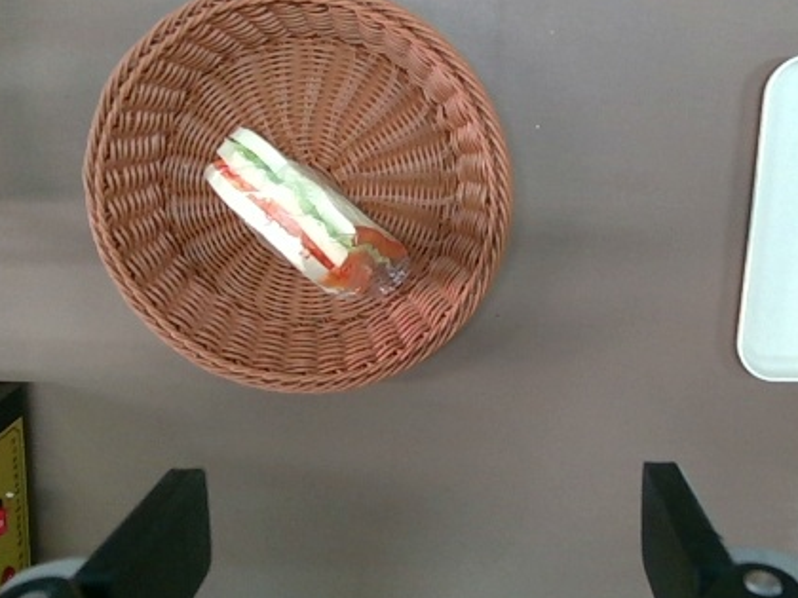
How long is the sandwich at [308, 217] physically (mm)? about 163 millimetres
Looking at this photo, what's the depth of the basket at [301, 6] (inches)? about 19.7 inches
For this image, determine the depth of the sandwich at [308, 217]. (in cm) about 46.7 centimetres
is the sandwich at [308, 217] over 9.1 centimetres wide no
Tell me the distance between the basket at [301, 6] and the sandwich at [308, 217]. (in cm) about 14.7 centimetres
